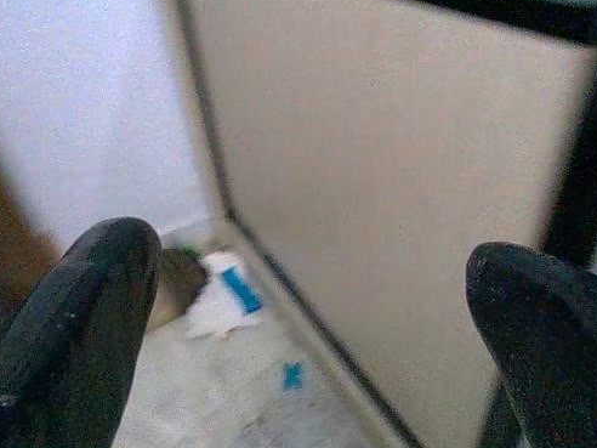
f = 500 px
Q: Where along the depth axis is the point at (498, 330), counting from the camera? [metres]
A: 0.093 m
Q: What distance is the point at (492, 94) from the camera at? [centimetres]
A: 30.6 cm
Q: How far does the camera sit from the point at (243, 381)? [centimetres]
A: 90.2 cm
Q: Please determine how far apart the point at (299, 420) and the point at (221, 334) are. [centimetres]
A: 22.5 cm
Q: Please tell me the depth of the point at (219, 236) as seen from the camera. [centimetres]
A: 99.4 cm
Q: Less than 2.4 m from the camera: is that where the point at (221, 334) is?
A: yep
